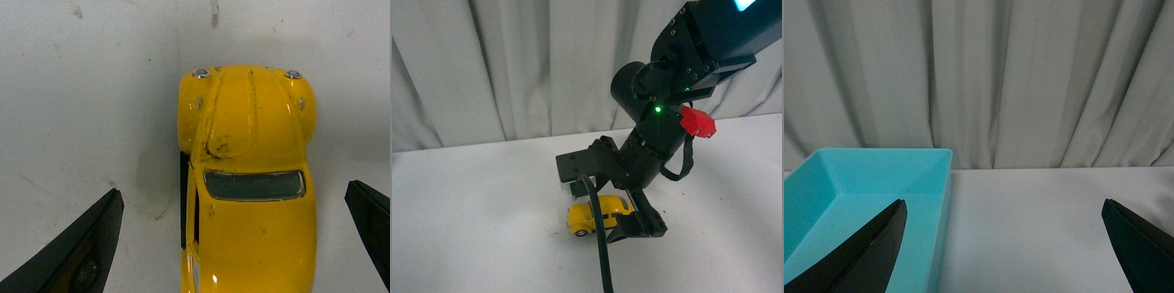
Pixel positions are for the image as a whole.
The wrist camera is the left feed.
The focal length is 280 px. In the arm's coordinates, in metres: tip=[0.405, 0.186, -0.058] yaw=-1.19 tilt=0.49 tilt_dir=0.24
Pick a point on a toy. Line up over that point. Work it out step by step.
Toy: at (250, 167)
Going straight down, the gripper lands at: (222, 190)
Offset right in the picture ≈ 0.005 m
Offset up in the picture ≈ 0.011 m
Picture right, in the arm's axes = (cos(yaw), sin(yaw)) = (cos(-1.19), sin(-1.19)) = (0.372, -0.928)
Picture up, in the arm's axes = (-sin(yaw), cos(yaw)) = (0.928, 0.372)
Move = offset right × picture right + offset up × picture up = 0.005 × (0.372, -0.928) + 0.011 × (0.928, 0.372) = (0.012, -0.001) m
New position = tip + move = (0.405, 0.186) + (0.012, -0.001) = (0.417, 0.185) m
Distance to move = √(0.012² + (-0.001)²) = 0.012 m
Already lined up (within 0.02 m)? 0.012 < 0.02, so yes
